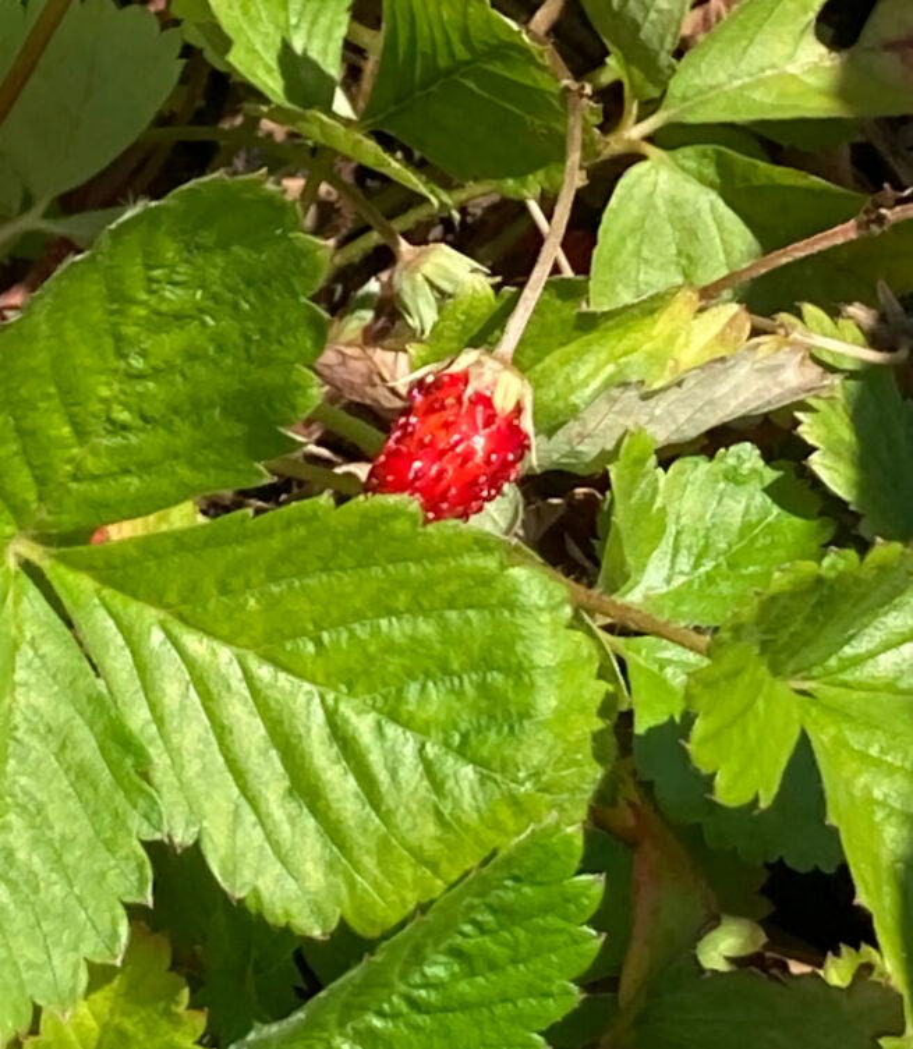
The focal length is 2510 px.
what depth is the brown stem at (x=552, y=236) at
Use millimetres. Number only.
209
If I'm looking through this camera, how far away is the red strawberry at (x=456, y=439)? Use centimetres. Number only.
19.1
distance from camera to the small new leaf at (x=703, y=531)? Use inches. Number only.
8.7
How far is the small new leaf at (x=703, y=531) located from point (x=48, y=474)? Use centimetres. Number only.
6.1
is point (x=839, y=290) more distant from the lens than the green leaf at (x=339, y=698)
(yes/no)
yes
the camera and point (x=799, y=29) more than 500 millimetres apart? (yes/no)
no
